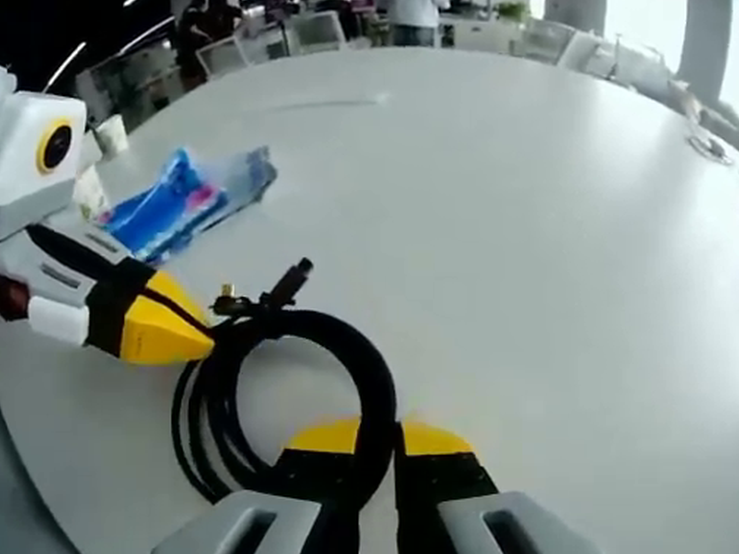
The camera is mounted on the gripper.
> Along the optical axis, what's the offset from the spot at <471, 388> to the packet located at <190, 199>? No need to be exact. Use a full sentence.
The depth of the packet located at <190, 199> exceeds that of the spot at <471, 388> by 10cm.
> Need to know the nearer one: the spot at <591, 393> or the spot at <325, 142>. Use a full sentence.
Between the spot at <325, 142> and the spot at <591, 393>, the nearer to the camera turns out to be the spot at <591, 393>.
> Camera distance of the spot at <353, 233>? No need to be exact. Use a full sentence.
The depth of the spot at <353, 233> is 21cm.
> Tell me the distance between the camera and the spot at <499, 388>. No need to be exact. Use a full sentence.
The z-distance from the camera to the spot at <499, 388> is 13cm.
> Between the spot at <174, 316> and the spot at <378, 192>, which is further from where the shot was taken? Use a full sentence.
Out of the spot at <378, 192> and the spot at <174, 316>, the one further from the camera is the spot at <378, 192>.
